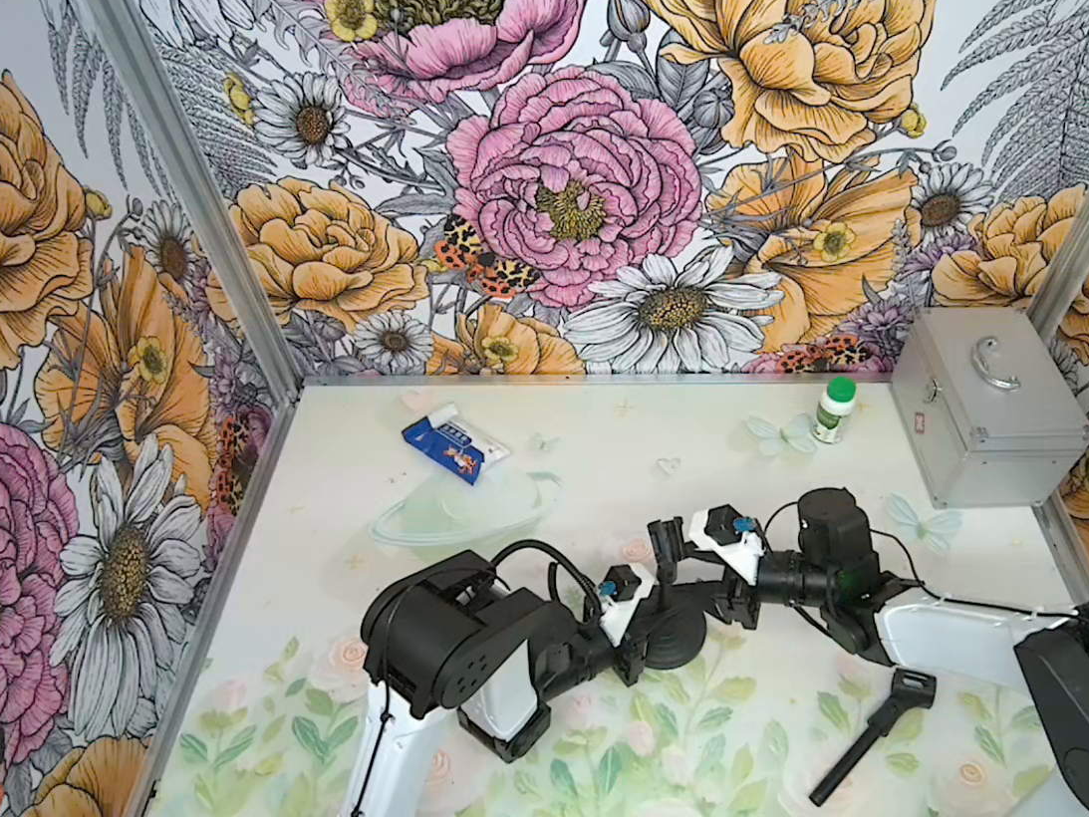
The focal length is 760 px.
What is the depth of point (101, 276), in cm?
82.4
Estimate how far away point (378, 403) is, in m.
1.22
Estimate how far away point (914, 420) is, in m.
1.14
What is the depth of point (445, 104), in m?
0.93
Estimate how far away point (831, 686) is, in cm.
91.5
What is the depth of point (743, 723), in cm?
88.6
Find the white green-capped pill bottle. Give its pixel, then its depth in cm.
(837, 401), 109.6 cm
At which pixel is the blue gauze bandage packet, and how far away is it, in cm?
(466, 452), 109.7 cm
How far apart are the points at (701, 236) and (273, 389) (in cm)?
73.4
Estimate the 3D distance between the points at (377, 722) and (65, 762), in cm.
43.2
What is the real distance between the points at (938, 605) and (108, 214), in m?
0.94
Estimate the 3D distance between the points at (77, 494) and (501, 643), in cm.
50.9
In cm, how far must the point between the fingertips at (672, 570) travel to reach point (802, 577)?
15.3
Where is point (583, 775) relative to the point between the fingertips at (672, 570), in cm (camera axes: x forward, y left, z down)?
-1.8, 10.0, 22.7
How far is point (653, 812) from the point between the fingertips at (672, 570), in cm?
26.0
